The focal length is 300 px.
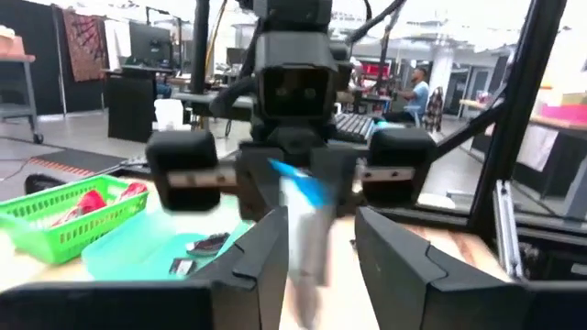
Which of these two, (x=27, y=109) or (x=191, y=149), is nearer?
(x=191, y=149)

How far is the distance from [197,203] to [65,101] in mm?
5445

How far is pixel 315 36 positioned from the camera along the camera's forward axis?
0.608 ft

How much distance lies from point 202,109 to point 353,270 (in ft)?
2.347

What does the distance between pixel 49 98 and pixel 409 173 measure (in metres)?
5.395

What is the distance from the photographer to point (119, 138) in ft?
12.834

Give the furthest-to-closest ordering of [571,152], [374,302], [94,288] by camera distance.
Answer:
[571,152], [374,302], [94,288]

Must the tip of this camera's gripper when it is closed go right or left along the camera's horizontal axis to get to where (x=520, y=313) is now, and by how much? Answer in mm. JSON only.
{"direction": "right", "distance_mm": 19}

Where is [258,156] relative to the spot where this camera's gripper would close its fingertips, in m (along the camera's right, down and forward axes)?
(-0.033, -0.026, 0.067)

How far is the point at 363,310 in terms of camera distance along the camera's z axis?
1.085 ft

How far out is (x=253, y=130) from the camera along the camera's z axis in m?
0.204

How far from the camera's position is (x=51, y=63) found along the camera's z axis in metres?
4.128

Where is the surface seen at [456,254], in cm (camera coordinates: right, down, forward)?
(25.1, 13.6, 46.2)

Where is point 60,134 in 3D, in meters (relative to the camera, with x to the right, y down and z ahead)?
(-3.097, -0.437, 3.855)

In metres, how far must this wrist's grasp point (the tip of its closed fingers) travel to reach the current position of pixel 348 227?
0.418

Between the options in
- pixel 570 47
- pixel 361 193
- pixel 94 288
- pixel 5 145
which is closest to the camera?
pixel 94 288

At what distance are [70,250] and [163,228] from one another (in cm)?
10.6

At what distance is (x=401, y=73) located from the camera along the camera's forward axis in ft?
13.001

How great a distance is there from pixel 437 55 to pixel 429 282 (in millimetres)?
4501

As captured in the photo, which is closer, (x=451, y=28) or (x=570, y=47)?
(x=570, y=47)

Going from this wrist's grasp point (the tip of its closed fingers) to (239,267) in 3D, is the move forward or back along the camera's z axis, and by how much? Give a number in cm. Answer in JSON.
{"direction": "back", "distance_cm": 4.7}

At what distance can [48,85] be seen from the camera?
410.6 centimetres

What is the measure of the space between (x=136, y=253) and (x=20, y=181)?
3.054 m

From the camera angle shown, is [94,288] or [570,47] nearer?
[94,288]

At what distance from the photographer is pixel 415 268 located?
64mm

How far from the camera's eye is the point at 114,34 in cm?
460.6

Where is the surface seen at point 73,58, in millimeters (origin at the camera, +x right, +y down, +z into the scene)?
(-3310, -1629, 4374)
